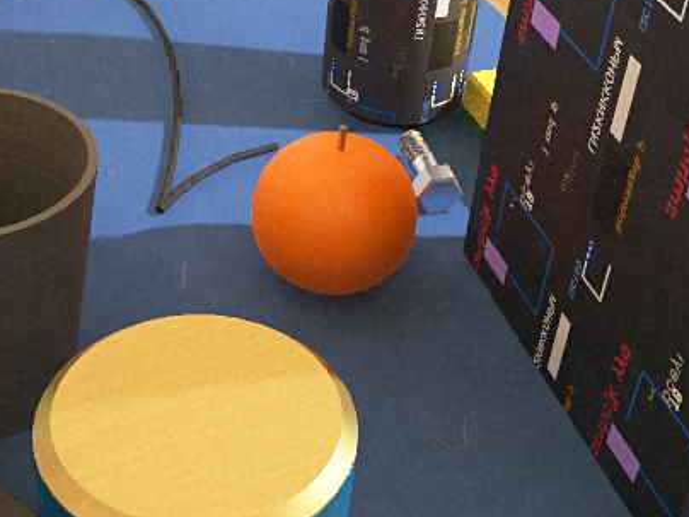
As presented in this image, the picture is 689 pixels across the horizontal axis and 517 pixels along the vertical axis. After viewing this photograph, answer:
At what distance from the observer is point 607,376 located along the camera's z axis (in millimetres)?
409

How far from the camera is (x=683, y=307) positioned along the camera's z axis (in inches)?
14.16

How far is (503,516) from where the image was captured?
403mm

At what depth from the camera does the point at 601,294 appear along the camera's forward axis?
0.405 metres

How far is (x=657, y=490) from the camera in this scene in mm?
388

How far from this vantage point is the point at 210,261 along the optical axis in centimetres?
49.3

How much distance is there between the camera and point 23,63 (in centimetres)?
59.9

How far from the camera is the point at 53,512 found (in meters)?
0.266

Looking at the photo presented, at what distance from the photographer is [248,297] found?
47.8 centimetres
